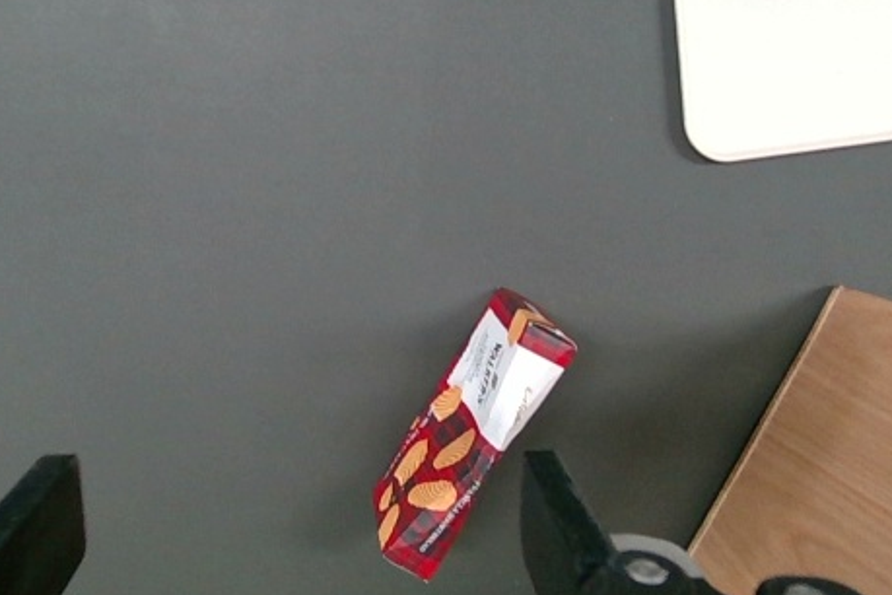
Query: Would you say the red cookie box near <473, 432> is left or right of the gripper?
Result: right
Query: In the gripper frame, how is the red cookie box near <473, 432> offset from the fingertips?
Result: 10.5 cm right, 17.3 cm down and 37.6 cm forward
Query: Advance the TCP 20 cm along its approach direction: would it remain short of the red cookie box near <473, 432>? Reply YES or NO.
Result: YES
